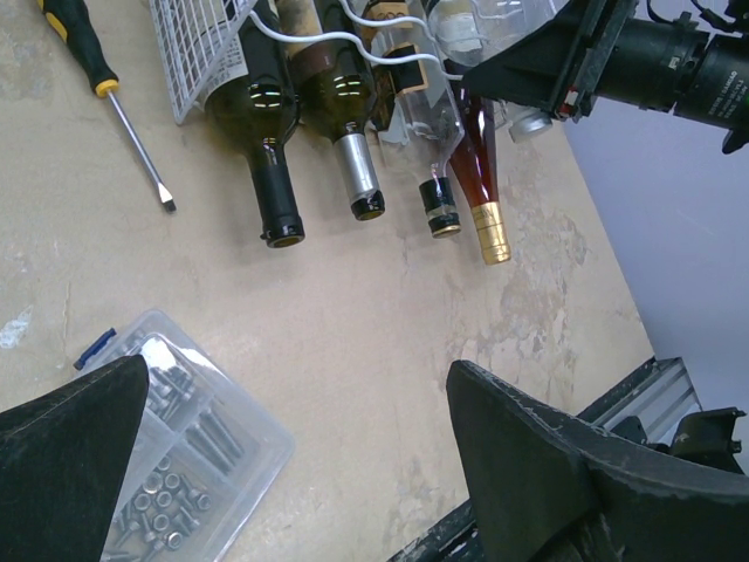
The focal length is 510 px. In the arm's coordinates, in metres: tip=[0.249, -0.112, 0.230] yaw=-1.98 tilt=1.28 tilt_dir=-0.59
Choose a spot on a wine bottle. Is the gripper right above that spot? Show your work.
Wine bottle: at (330, 70)
Where the gripper would land: (127, 431)
Error right in the picture ≈ 0.105 m
Error up in the picture ≈ 0.292 m
Picture right, in the arm's axes = (cos(yaw), sin(yaw)) = (cos(-1.98), sin(-1.98)) = (-0.398, -0.917)
Picture up, in the arm's axes = (-sin(yaw), cos(yaw)) = (0.917, -0.398)
Move = error right × picture right + error up × picture up = 0.105 × (-0.398, -0.917) + 0.292 × (0.917, -0.398) = (0.226, -0.213) m
New position = tip + move = (0.249, -0.112) + (0.226, -0.213) = (0.475, -0.325) m
Distance to move = √(0.226² + (-0.213)²) = 0.311 m
Lined up (within 0.02 m)? 0.311 ≥ 0.02, so no
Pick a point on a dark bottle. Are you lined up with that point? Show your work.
Dark bottle: at (251, 104)
Where the gripper would land: (127, 431)
Error right in the picture ≈ 0.037 m
Error up in the picture ≈ 0.225 m
Picture right, in the arm's axes = (cos(yaw), sin(yaw)) = (cos(-1.98), sin(-1.98)) = (-0.398, -0.917)
Picture up, in the arm's axes = (-sin(yaw), cos(yaw)) = (0.917, -0.398)
Move = error right × picture right + error up × picture up = 0.037 × (-0.398, -0.917) + 0.225 × (0.917, -0.398) = (0.192, -0.123) m
New position = tip + move = (0.249, -0.112) + (0.192, -0.123) = (0.441, -0.235) m
Distance to move = √(0.192² + (-0.123)²) = 0.228 m
Lined up (within 0.02 m)? 0.228 ≥ 0.02, so no
